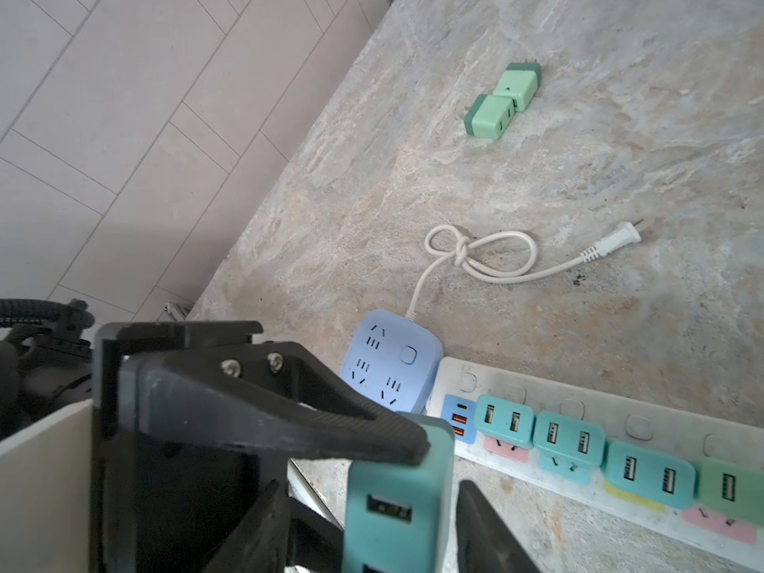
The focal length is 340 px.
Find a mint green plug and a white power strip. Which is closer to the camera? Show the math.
Mint green plug: pixel (519, 81), depth ≈ 42.8 cm
White power strip: pixel (563, 399), depth ≈ 28.1 cm
Depths: 28.1 < 42.8
Closer to the camera: white power strip
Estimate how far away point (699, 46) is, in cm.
35.4
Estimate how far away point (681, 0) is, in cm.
38.3
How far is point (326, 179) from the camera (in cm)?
58.1
